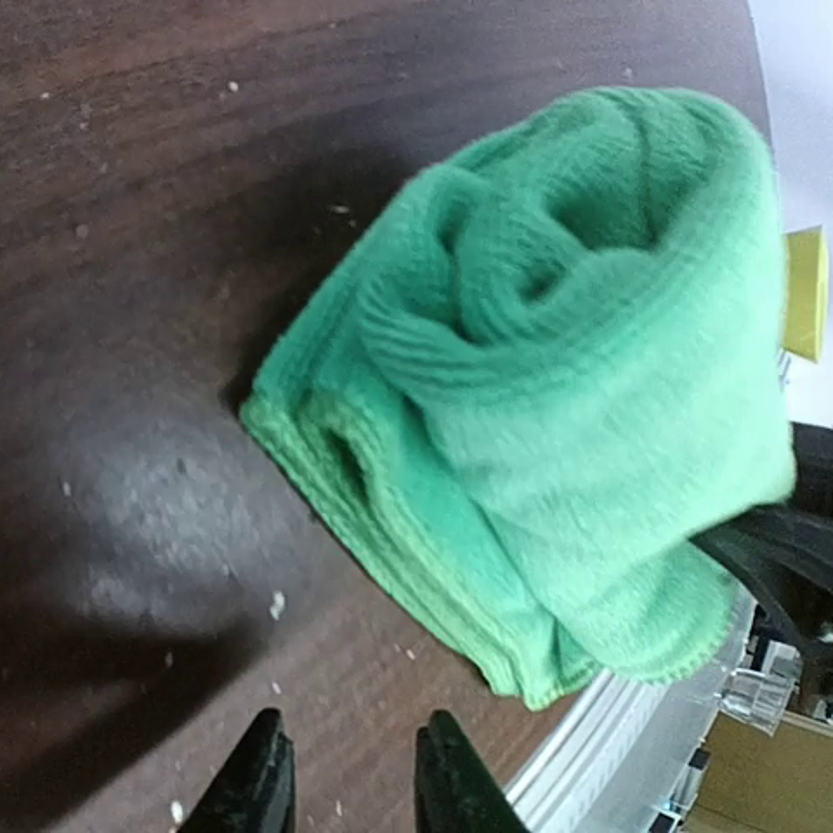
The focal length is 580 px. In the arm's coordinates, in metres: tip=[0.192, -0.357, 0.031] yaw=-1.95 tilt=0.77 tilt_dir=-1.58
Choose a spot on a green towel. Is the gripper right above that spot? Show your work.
Green towel: pixel (521, 394)
Going straight down, the gripper lands at: (274, 678)
Gap right in the picture ≈ 0.007 m
Gap up in the picture ≈ 0.060 m
Picture right, in the arm's axes = (cos(yaw), sin(yaw)) = (cos(-1.95), sin(-1.95)) = (-0.370, -0.929)
Picture up, in the arm's axes = (-sin(yaw), cos(yaw)) = (0.929, -0.370)
Move = gap right × picture right + gap up × picture up = 0.007 × (-0.370, -0.929) + 0.060 × (0.929, -0.370) = (0.053, -0.029) m
New position = tip + move = (0.192, -0.357) + (0.053, -0.029) = (0.245, -0.386) m
Length of the move = √(0.053² + (-0.029)²) = 0.060 m
Lined up (within 0.02 m)? 0.060 ≥ 0.02, so no
